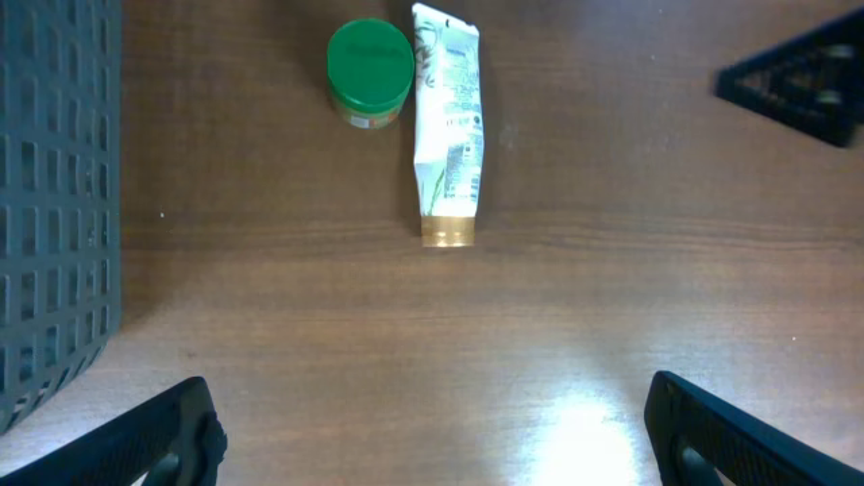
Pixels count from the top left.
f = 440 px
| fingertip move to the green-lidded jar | left 4.7 cm; up 5.6 cm; forward 28.7 cm |
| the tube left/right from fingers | right 1.4 cm |
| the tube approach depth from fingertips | 31.3 cm |
